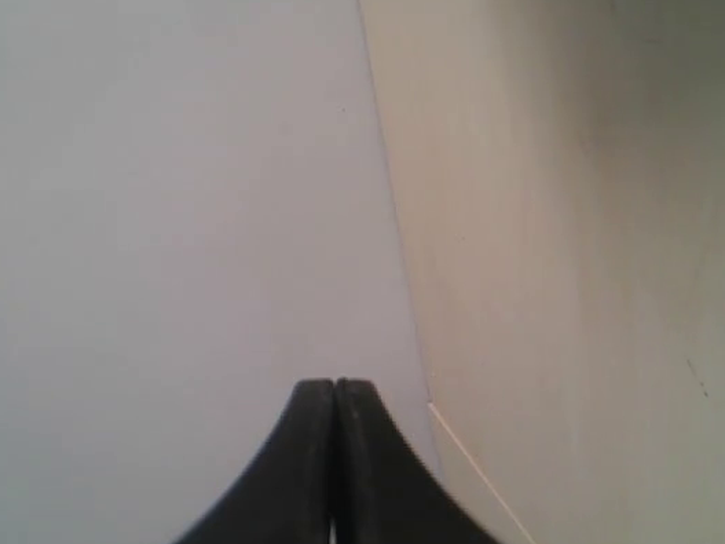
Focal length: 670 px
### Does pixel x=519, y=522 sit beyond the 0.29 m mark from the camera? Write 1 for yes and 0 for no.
1

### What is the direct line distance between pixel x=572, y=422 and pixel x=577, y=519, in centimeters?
approx. 8.1 cm

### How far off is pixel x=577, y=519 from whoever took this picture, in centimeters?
approx. 46.1 cm

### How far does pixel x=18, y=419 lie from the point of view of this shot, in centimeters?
approx. 60.5 cm

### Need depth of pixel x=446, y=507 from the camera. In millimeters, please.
approx. 80 mm

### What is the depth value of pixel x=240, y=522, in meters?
approx. 0.074 m

